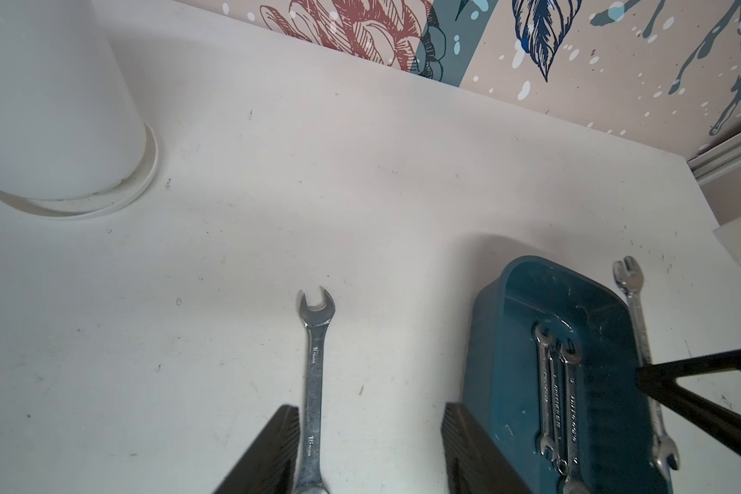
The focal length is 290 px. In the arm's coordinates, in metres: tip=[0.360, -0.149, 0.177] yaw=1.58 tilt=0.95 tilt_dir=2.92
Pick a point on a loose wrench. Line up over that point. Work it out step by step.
Loose wrench: pixel (311, 378)
Going straight down, the gripper lands at: (315, 406)
Offset right in the picture: about -0.005 m
Offset up in the picture: about 0.021 m
Picture right, in the arm's axes = (cos(yaw), sin(yaw)) = (cos(1.58), sin(1.58)) = (-0.009, 1.000)
Picture up, in the arm's axes = (-sin(yaw), cos(yaw)) = (-1.000, -0.009)
Move = offset right * picture right + offset up * picture up = -0.005 * (-0.009, 1.000) + 0.021 * (-1.000, -0.009) = (-0.021, -0.005) m
Target = tip + move = (0.360, -0.149) + (-0.021, -0.005) = (0.339, -0.154) m
Length of the move = sqrt((-0.021)^2 + (-0.005)^2) = 0.022 m
Lined up before the move (within 0.02 m)? 0.022 >= 0.02, so no
